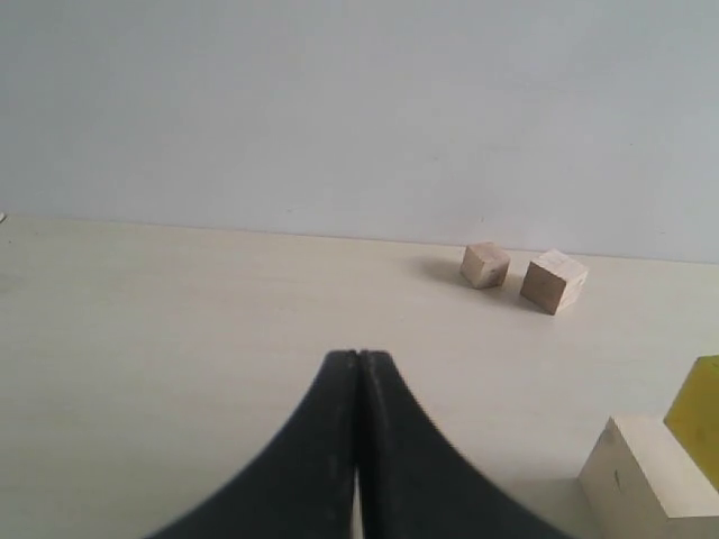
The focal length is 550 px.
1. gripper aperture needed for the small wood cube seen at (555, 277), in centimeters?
6.7cm
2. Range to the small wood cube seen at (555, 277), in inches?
24.8in
